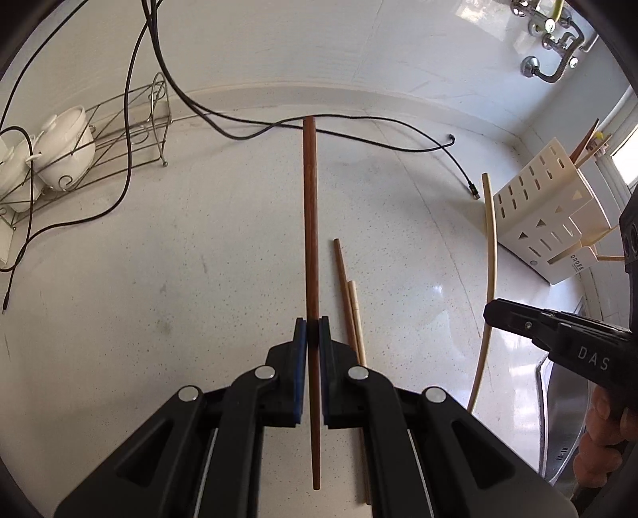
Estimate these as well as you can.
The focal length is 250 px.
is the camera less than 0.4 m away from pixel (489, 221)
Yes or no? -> yes
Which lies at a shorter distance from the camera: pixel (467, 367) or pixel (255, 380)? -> pixel (255, 380)
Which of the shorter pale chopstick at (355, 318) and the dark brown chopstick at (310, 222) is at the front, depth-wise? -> the dark brown chopstick
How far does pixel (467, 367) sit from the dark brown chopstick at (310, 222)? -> 0.22 m
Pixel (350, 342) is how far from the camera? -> 0.19 m
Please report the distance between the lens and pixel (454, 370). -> 0.20 m
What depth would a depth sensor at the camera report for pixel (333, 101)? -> 0.31 m
